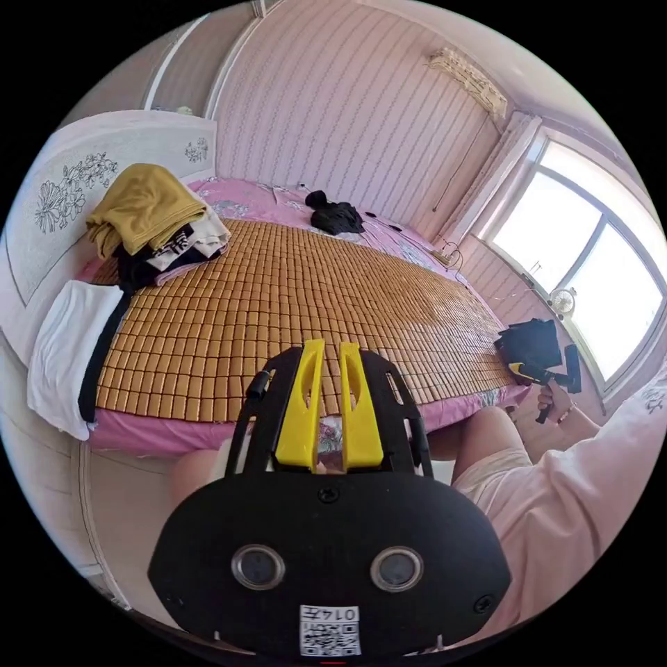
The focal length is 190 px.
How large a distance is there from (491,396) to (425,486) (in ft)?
2.596

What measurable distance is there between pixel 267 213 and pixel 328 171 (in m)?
1.131

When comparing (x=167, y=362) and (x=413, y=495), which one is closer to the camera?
(x=413, y=495)

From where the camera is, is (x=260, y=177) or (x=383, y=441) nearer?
(x=383, y=441)

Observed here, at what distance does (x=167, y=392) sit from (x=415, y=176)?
258.5cm

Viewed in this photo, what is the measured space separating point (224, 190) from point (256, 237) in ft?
2.929

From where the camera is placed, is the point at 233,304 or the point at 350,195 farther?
the point at 350,195

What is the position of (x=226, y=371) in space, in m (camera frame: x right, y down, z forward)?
(-0.200, 0.056, 0.317)

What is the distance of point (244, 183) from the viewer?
1272 millimetres

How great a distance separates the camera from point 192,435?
0.238m

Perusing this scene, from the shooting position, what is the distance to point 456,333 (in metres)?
0.741

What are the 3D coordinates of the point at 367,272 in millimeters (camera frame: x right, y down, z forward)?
(124, -287, 785)

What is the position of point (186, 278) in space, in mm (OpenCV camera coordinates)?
(-406, -165, 415)

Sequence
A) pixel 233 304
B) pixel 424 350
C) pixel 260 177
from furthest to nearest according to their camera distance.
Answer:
pixel 260 177 → pixel 424 350 → pixel 233 304

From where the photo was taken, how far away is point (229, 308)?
15.96 inches

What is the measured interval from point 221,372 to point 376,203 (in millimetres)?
2233

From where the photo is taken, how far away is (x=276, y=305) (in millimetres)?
466

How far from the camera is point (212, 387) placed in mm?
291

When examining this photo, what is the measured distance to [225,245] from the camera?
1.727 feet

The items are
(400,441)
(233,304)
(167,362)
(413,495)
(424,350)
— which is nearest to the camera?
(413,495)

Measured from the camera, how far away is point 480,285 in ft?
6.353

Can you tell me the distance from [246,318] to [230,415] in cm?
21.9

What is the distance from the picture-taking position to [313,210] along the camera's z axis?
3.858 ft
